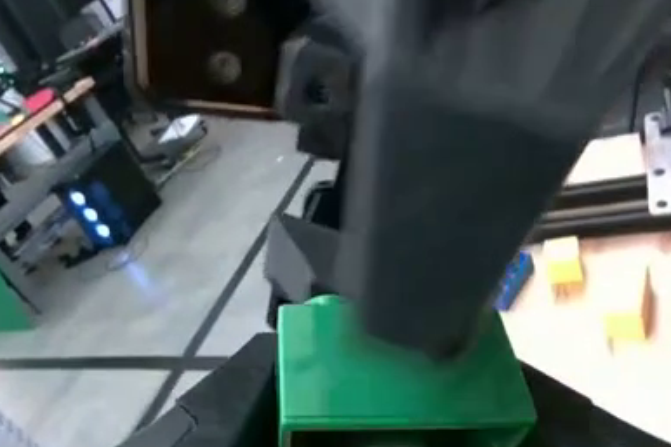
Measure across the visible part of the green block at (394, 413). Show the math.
Real size ~ 3.3 cm
Edges: (279, 413), (536, 413)
Size in pixels = 536 - 279 = 257 px
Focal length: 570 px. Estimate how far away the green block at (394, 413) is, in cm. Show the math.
Distance from the camera = focal length * real size / size in pixels = 570 * 3.3 / 257 = 7.3 cm
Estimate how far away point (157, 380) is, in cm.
220.4
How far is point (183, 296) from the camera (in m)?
2.657
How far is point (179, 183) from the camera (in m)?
3.904
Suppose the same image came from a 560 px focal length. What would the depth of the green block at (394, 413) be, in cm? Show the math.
Distance from the camera = focal length * real size / size in pixels = 560 * 3.3 / 257 = 7.2 cm
